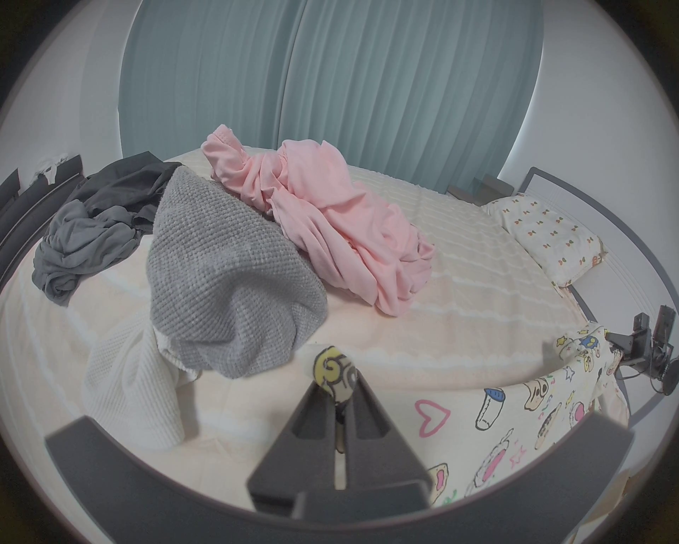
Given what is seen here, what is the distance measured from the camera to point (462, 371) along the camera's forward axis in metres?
0.162

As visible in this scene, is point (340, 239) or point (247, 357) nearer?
point (247, 357)

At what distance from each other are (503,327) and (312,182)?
0.339 metres

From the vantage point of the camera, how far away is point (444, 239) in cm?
41.0

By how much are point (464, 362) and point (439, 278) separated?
0.473ft

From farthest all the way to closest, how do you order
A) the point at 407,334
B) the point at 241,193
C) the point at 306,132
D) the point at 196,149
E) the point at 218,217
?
the point at 306,132 → the point at 196,149 → the point at 407,334 → the point at 241,193 → the point at 218,217

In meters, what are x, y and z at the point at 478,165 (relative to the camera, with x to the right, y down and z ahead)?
(1.098, -0.838, 1.097)

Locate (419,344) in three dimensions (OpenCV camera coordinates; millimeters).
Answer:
(87, 78, 181)

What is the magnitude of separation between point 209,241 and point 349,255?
0.108 m

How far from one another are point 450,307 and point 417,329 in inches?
3.06

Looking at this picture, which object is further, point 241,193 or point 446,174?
point 446,174

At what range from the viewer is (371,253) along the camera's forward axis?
17.7 centimetres

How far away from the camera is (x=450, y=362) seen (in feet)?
0.553

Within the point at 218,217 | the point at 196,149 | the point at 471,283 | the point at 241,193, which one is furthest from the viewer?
the point at 196,149

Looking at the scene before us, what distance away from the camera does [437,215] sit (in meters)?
0.549

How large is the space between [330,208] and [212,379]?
17.8 centimetres

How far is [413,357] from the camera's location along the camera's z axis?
169 mm

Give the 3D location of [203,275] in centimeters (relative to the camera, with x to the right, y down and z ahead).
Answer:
(-6.8, 0.2, 8.0)

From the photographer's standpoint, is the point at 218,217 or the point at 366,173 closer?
the point at 218,217

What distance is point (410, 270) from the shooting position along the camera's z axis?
23.6cm

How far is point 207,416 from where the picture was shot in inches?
3.66

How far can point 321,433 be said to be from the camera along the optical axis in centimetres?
4.9
